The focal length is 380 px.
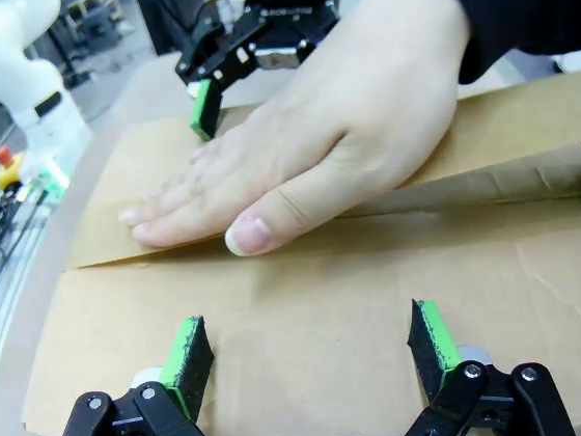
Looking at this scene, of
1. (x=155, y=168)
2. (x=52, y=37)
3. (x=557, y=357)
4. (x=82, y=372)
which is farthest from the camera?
(x=52, y=37)

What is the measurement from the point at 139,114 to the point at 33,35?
0.246 metres

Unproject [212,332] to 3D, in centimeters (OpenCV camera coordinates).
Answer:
(-3.3, 4.9, 15.4)

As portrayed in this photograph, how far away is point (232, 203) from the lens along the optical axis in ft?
0.544

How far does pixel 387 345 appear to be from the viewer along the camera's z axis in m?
0.140

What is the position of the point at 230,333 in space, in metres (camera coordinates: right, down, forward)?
(-0.025, 0.048, 0.153)

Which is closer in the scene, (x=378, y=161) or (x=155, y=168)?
(x=378, y=161)

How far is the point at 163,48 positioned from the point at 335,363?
238.7cm

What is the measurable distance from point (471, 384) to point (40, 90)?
63.4 cm

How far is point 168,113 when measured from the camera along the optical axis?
49.3cm

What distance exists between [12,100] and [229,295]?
537 mm

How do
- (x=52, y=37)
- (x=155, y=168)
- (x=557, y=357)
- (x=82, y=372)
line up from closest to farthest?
(x=557, y=357) → (x=82, y=372) → (x=155, y=168) → (x=52, y=37)

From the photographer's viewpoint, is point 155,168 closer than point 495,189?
No

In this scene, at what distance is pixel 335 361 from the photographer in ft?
0.456

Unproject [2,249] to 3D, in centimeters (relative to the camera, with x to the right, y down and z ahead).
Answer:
(-53.9, 5.5, 56.4)

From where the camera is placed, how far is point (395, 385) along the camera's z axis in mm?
129

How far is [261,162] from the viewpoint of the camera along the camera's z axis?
160 mm

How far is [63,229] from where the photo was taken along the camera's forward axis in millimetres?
383

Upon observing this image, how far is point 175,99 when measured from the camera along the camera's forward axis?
0.525 meters

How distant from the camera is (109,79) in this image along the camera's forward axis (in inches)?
97.94

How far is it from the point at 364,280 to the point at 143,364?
0.339ft

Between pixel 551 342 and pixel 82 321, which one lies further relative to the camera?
pixel 82 321

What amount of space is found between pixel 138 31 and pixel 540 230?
383.1 cm
